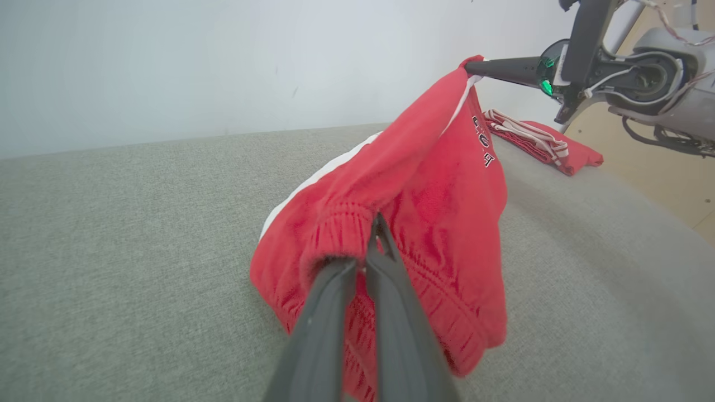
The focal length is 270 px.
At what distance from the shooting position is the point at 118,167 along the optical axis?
0.780ft

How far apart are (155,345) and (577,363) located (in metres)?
0.266

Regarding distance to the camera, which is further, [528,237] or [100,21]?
[100,21]

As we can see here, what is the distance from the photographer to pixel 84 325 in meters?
0.134

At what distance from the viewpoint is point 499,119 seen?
0.497 metres

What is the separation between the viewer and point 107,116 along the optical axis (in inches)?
14.62

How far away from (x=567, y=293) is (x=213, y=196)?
0.311 meters

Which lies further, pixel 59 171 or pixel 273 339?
pixel 59 171

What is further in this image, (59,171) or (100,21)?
(100,21)

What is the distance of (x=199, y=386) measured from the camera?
0.415 ft

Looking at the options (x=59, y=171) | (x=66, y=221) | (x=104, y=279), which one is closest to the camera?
(x=104, y=279)

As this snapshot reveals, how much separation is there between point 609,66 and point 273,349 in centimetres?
31.4

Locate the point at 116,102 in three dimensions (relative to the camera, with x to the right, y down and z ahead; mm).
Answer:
(-344, -157, 368)

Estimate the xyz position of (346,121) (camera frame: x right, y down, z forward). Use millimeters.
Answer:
(-25, -198, 591)

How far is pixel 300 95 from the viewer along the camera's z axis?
1.649 ft

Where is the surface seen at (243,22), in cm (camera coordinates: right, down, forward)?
(-17.0, -28.2, 39.1)

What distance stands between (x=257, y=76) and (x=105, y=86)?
0.684 feet

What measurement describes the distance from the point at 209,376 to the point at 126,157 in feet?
0.770

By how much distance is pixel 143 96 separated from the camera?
1.248 feet

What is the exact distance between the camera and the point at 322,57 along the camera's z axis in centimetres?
48.2

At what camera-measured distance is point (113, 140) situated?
392 mm

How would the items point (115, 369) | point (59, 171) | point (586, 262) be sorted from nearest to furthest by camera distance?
point (115, 369) < point (59, 171) < point (586, 262)

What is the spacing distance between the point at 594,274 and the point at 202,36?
562 mm
